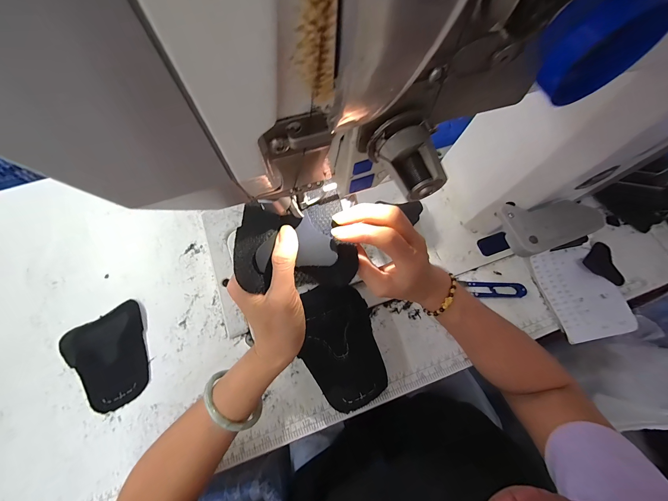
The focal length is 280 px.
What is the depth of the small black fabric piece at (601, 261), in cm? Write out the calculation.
Edges: (585, 255), (625, 281)
True size ≈ 6.9 cm
Size in the image = √((625 - 585)² + (281 - 255)²) = 48 px
Depth = focal length × true size / size in the image = 280 × 6.9 / 48 = 40.2 cm
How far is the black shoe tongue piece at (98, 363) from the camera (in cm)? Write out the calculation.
Edges: (58, 349), (141, 306)
True size ≈ 12.3 cm
Size in the image = √((141 - 58)² + (349 - 306)²) = 93 px
Depth = focal length × true size / size in the image = 280 × 12.3 / 93 = 37.0 cm
